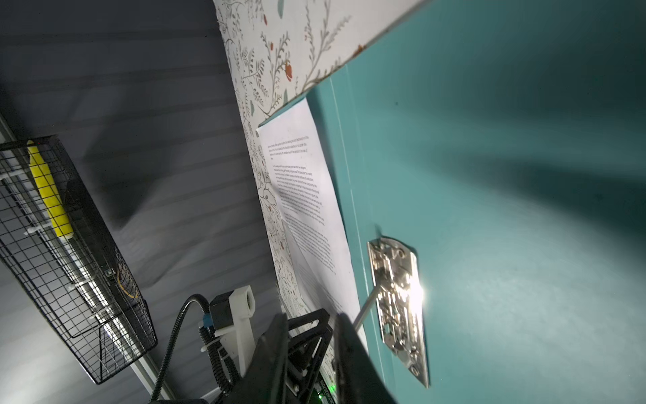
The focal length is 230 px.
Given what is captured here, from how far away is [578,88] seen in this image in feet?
0.197

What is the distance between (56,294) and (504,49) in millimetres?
721

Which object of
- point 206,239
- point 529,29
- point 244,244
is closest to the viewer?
point 529,29

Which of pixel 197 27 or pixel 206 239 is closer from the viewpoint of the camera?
pixel 197 27

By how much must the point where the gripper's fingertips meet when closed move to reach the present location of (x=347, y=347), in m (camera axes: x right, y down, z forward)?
(0.012, -0.008, -0.026)

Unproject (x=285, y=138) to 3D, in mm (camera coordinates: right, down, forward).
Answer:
(-31, -65, 270)

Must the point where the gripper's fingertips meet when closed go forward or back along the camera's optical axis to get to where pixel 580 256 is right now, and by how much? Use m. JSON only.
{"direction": "back", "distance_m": 0.026}

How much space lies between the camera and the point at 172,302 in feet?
1.900

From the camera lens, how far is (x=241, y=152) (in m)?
0.539

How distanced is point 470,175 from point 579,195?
0.099 feet

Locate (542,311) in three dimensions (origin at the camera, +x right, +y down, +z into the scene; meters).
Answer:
(0.084, 0.039, 0.082)

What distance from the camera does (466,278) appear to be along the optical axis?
106 millimetres

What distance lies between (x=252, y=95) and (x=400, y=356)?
0.349m

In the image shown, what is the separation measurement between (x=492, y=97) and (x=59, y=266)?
668 millimetres

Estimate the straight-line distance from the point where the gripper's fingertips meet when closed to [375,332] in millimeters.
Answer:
137

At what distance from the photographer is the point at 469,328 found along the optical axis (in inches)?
4.41

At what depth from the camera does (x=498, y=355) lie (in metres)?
0.102

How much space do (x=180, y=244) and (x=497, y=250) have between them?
23.68 inches

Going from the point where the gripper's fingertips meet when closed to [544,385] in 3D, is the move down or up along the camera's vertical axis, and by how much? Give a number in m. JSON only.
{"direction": "down", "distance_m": 0.018}

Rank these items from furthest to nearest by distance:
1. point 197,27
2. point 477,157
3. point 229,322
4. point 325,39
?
point 197,27, point 229,322, point 325,39, point 477,157

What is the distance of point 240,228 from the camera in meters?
0.600

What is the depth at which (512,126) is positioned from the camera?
75mm

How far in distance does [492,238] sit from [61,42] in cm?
59.4

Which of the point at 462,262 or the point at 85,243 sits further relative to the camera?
the point at 85,243

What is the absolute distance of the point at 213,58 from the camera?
0.458m

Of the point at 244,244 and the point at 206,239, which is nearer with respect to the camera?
the point at 206,239

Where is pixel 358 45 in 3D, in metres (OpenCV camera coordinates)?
(0.027, -0.080, 0.127)
